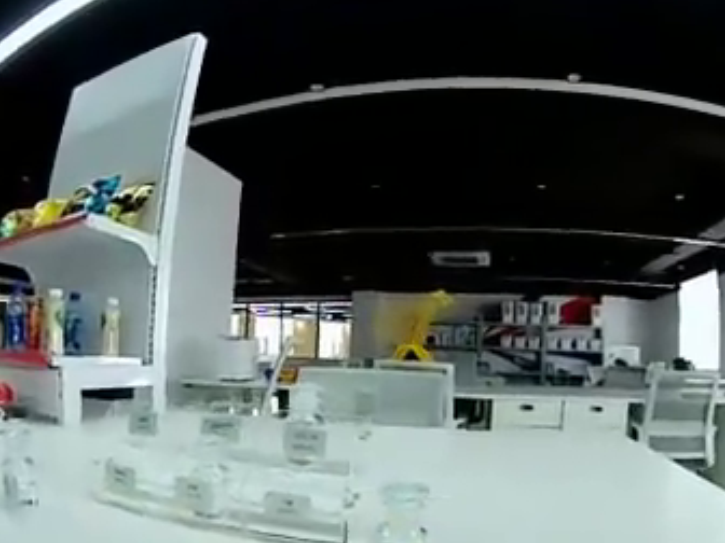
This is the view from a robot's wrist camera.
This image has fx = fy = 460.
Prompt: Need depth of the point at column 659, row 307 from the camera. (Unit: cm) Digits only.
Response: 532

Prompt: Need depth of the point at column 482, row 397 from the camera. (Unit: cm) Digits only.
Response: 241

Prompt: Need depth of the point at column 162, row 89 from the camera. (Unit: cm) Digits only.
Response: 141

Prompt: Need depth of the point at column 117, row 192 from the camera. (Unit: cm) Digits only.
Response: 121

